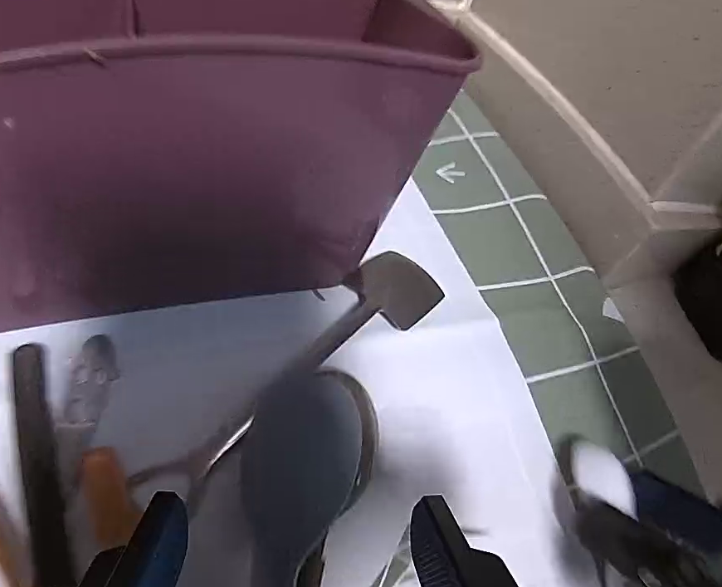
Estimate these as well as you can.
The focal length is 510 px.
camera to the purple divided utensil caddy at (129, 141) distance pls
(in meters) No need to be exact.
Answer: Somewhere near 0.11 meters.
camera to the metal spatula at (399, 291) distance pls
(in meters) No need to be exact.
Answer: Somewhere near 0.21 meters.
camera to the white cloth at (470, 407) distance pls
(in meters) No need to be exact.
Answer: Somewhere near 0.19 meters.
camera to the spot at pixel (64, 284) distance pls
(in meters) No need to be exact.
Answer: Somewhere near 0.14 meters.
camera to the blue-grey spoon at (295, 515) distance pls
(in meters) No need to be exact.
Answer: Somewhere near 0.14 meters.
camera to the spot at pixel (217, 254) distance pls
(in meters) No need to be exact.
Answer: Somewhere near 0.16 meters.
